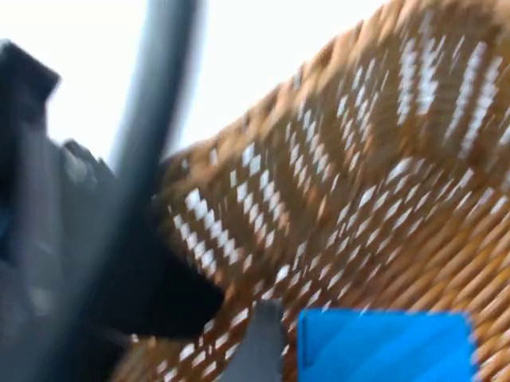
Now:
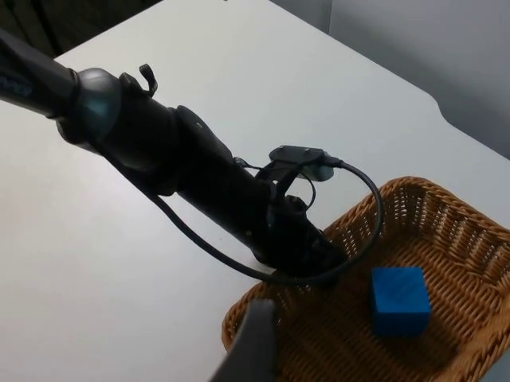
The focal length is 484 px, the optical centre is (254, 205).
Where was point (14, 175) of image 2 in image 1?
out of view
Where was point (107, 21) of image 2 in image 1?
out of view
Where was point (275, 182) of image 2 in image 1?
moved
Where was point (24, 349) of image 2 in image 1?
out of view
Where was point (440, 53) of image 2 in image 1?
out of view
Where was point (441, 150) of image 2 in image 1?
out of view
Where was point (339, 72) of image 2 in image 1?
out of view
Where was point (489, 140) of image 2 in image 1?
out of view
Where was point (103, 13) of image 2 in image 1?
out of view
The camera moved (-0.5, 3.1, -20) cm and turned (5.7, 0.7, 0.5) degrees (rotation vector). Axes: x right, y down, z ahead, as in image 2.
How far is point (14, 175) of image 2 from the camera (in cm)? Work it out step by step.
Match in image 1: out of view, so can't triangulate
Depth by eye ≈ 65.5 cm
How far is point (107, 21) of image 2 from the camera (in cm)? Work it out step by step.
Match in image 1: out of view, so can't triangulate
Depth by eye ≈ 212.8 cm
